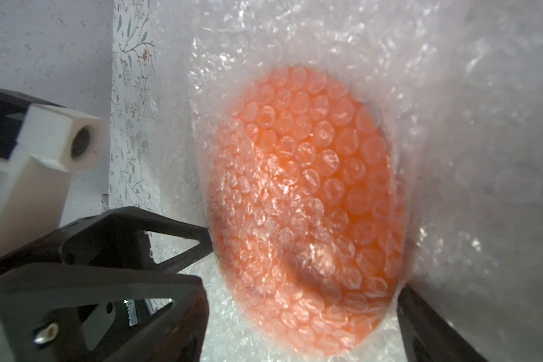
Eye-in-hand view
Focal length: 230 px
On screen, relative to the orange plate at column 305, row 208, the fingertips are lower.
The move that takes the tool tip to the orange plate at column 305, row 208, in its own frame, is 0 millimetres to the right, 24 millimetres up and 30 millimetres forward.
